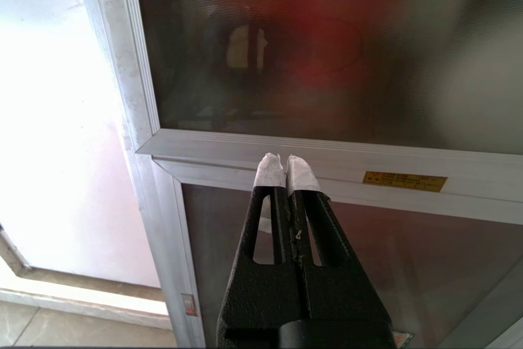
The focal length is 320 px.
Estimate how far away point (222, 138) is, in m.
0.37
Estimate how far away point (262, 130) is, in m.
0.36
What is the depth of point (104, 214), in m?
0.83
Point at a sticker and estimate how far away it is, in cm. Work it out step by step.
Location: (414, 181)
Endpoints: (364, 178), (443, 184)
Size in the image = sqrt((443 - 364)^2 + (184 - 178)^2) = 79 px
True size: about 8.5 cm
Depth = focal length * true size / size in the image = 320 * 8.5 / 79 = 34.4 cm
